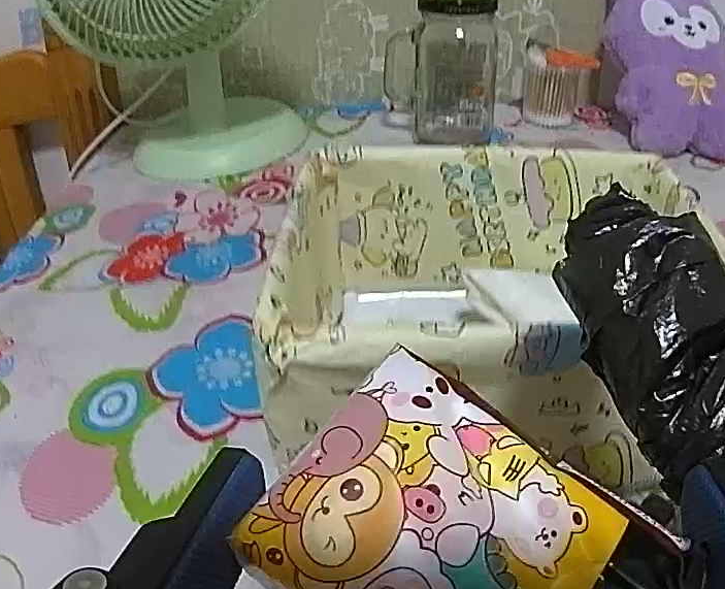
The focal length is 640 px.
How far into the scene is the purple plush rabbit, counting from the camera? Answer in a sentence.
In camera coordinates, the purple plush rabbit has a depth of 53 cm.

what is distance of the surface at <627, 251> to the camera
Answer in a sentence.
The camera is separated from the surface at <627, 251> by 13 cm.

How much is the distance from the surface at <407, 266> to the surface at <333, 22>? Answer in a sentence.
Between the surface at <407, 266> and the surface at <333, 22>, the distance is 40 cm.

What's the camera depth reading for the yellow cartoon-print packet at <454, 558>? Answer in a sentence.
In camera coordinates, the yellow cartoon-print packet at <454, 558> has a depth of 9 cm.

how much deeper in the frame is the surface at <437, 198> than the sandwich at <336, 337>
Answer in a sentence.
I can't see the sandwich here.

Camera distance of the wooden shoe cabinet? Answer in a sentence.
I can't spot any wooden shoe cabinet.

